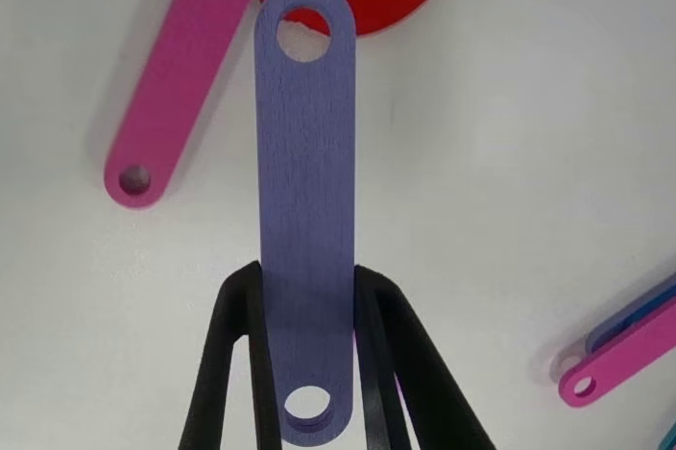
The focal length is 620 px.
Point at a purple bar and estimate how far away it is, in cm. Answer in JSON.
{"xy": [304, 213], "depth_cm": 11.9}
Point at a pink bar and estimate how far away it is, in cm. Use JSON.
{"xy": [175, 86], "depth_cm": 16.8}
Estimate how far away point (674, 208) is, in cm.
22.6
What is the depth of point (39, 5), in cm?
15.8
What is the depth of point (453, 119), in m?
0.194
